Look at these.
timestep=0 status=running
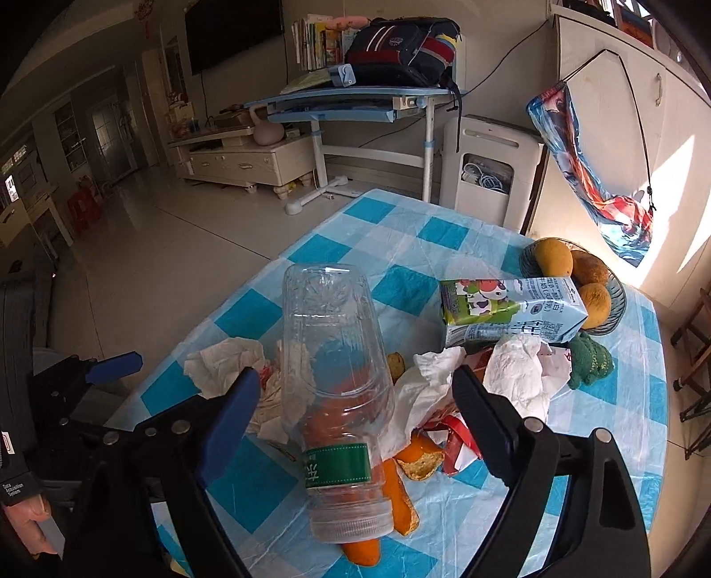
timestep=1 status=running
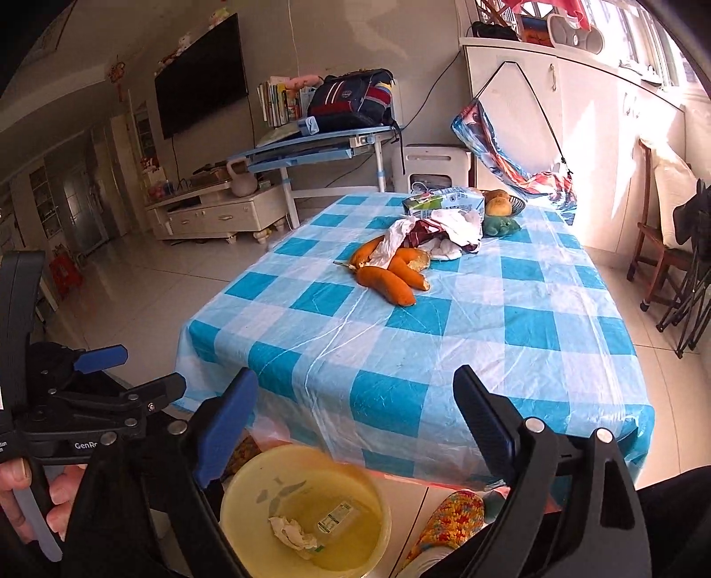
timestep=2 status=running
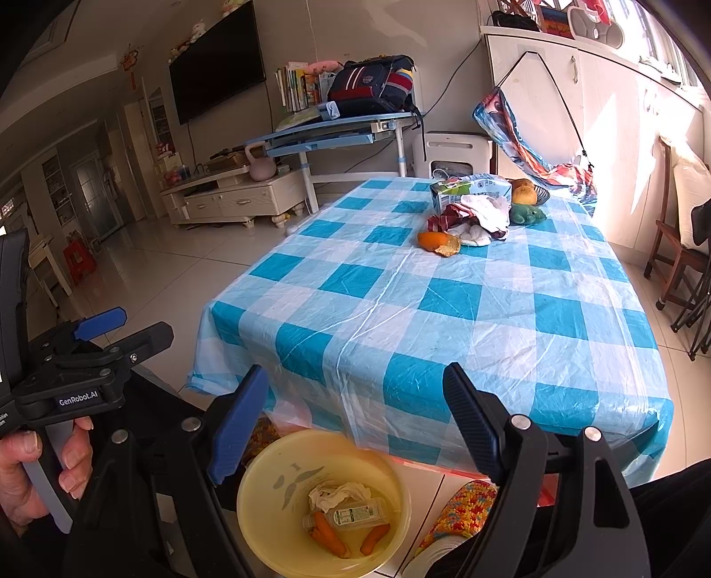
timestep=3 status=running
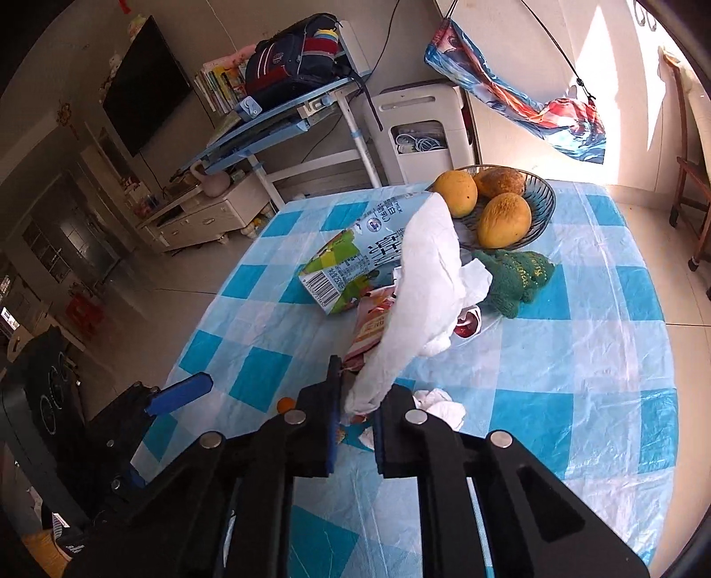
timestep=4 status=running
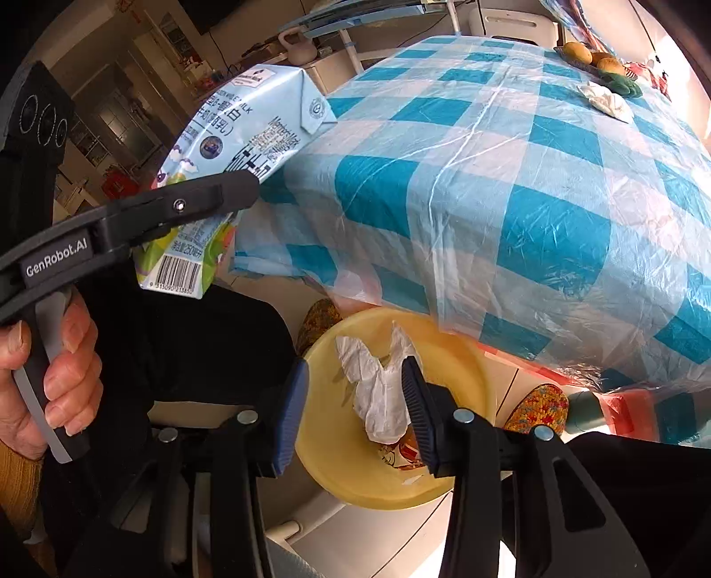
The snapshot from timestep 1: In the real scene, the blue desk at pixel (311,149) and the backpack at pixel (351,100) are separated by 0.314 m, point to point.
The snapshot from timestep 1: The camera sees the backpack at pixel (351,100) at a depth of 0.860 m.
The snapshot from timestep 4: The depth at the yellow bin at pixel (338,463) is 0.295 m.
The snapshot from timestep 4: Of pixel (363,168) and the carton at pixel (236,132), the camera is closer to the carton at pixel (236,132).
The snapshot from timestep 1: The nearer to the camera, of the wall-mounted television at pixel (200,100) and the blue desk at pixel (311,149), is the blue desk.
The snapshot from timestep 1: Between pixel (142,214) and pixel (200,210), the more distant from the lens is pixel (142,214).
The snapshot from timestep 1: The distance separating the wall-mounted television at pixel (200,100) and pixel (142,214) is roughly 2.312 m.
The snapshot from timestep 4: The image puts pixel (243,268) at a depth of 0.309 m.
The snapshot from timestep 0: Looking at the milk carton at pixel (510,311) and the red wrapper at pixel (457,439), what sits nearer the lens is the red wrapper.
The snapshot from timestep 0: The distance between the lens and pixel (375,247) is 0.319 m.
